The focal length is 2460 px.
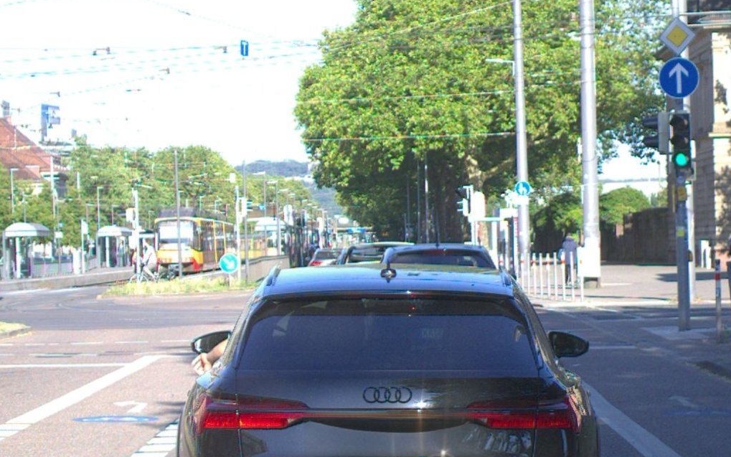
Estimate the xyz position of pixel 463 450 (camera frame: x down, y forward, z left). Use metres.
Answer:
(0.88, 9.78, -0.39)

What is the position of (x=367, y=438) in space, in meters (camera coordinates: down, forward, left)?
(0.84, 9.89, -0.01)

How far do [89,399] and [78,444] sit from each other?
5.09 m

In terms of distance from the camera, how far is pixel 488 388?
980 cm

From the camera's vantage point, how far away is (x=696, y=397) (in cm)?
2293

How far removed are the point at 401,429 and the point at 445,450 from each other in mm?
234

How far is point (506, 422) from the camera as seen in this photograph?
973cm

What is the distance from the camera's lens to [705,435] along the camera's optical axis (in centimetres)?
1872

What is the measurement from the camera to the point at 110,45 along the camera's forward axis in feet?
154

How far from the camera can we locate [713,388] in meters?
23.8

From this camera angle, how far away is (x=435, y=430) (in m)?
9.92

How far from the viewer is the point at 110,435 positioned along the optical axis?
19.0 meters

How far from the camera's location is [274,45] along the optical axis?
164 feet

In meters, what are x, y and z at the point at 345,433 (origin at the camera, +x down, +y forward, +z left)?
(0.81, 9.80, 0.08)

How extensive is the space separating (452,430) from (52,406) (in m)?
13.0
